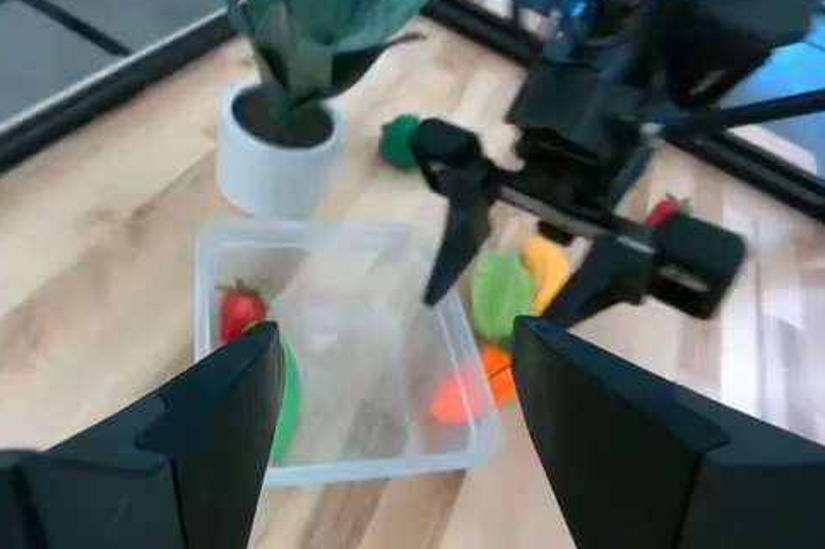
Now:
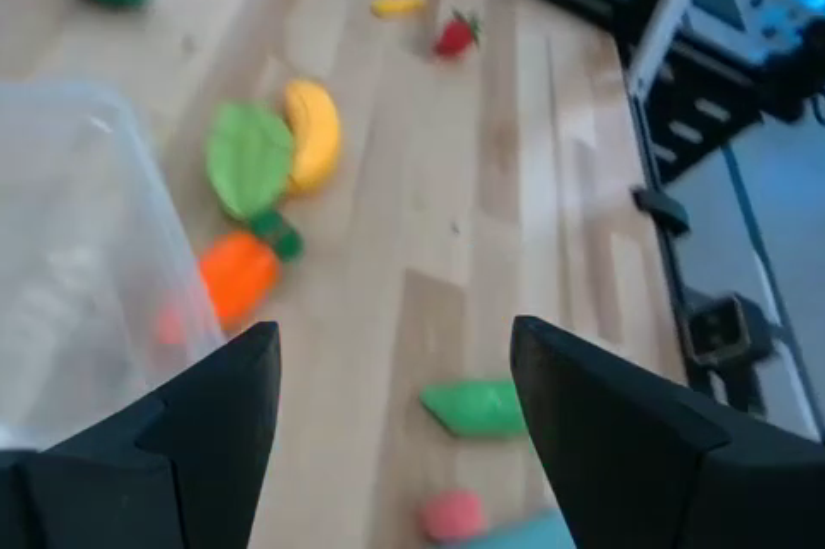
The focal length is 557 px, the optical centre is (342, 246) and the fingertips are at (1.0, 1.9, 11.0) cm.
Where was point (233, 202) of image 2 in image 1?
[485, 325]
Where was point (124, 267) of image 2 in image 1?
[412, 353]
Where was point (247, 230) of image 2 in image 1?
[494, 345]
